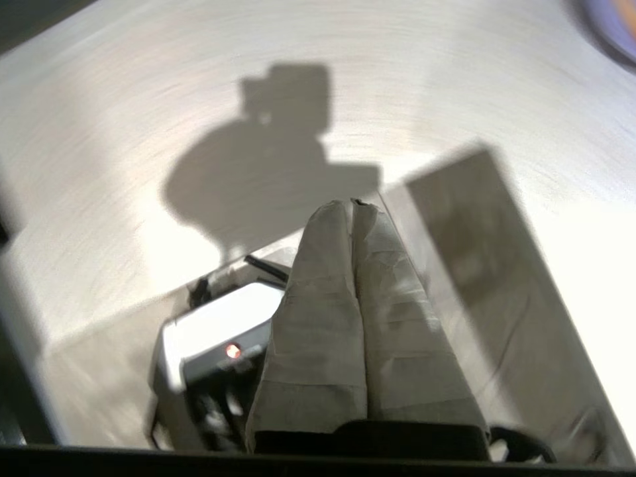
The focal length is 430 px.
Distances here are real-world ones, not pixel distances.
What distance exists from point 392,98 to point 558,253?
0.189 metres

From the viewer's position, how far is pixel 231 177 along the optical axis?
1.150ft

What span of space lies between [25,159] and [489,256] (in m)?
0.395

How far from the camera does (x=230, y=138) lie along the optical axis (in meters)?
0.350

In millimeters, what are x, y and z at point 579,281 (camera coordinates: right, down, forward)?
(217, 36, 360)

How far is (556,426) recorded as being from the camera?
371mm

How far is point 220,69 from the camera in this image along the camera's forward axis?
1.140 ft

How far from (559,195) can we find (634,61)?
12.0 cm

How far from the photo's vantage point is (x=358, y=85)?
13.79 inches

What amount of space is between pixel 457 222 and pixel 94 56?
1.081 feet

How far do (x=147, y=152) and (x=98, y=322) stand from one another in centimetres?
14.9

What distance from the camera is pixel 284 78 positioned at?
1.143ft

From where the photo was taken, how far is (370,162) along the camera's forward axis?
35.3 cm

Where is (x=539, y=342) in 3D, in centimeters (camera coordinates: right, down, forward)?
(18.8, 8.8, 36.8)

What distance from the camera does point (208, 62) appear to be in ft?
1.139

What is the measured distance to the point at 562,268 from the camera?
1.183 ft

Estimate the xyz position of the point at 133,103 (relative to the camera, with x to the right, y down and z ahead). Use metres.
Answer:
(-0.152, -0.112, 0.347)

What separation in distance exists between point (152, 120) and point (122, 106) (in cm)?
2.7
